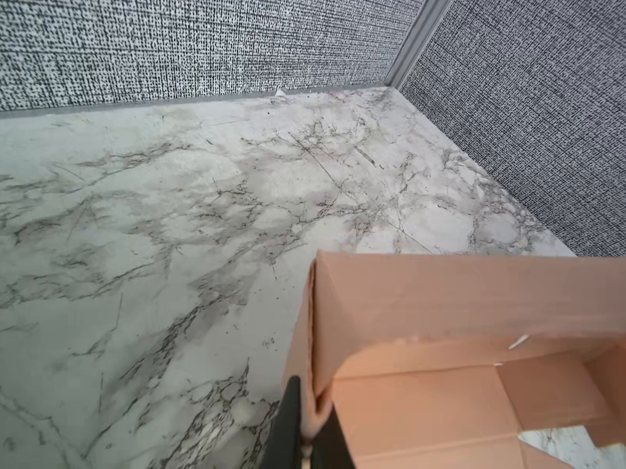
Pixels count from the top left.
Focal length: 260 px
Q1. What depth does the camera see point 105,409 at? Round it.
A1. Its depth is about 15 centimeters.

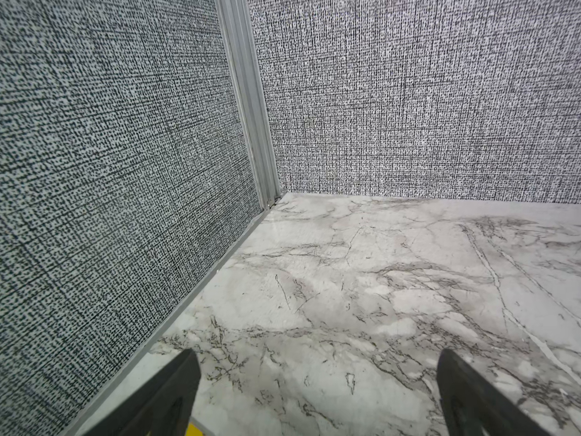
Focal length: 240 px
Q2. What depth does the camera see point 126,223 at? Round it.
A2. Its depth is about 32 centimeters.

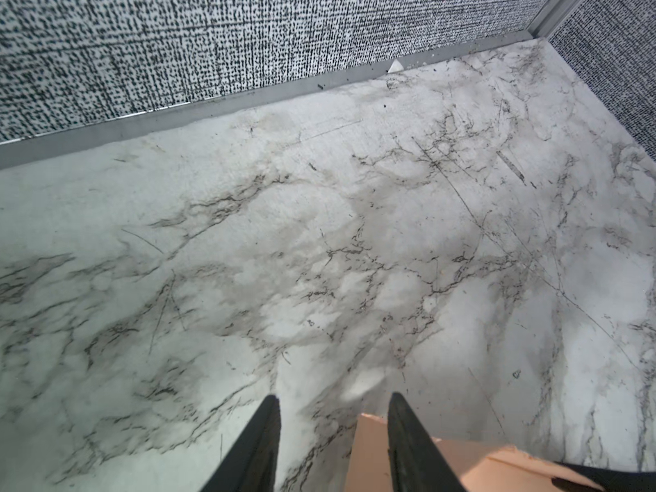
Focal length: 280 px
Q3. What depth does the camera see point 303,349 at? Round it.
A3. Its depth is about 17 centimeters.

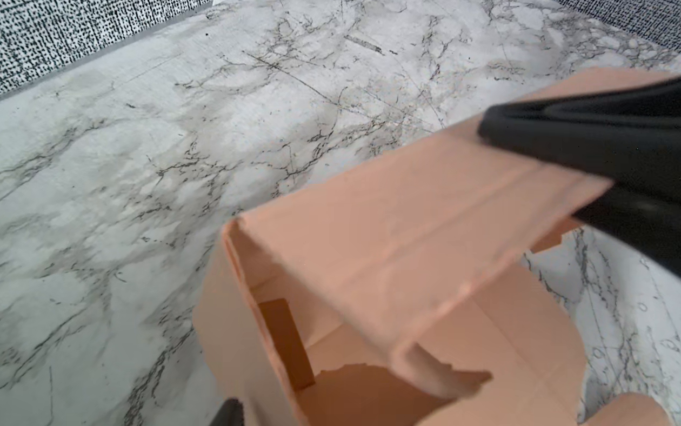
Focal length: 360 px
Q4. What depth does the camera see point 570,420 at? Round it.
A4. Its depth is about 20 centimeters.

